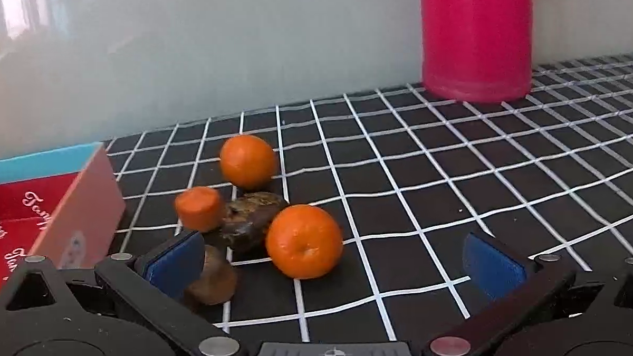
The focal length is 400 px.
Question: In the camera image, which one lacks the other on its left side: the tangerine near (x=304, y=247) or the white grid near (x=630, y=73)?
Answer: The tangerine.

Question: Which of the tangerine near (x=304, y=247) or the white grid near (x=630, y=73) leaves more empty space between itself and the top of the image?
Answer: The tangerine.

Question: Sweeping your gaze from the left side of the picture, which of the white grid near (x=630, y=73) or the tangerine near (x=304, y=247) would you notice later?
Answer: The white grid.

